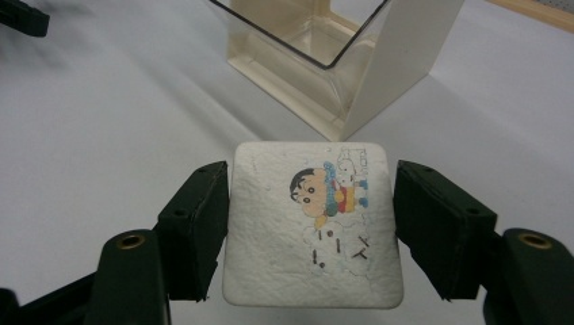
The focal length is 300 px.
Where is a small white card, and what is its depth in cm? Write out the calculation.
Position in the image: (312, 251)
Edge pixels: (230, 223), (395, 225)
Size in the image = √((395 − 230)² + (225 − 223)²) = 165 px
Real size ≈ 4.9 cm
Distance from the camera = focal length × real size / size in the image = 300 × 4.9 / 165 = 8.9 cm
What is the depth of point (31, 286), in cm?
15.8
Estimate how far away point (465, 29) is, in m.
0.310
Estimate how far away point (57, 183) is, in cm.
19.7
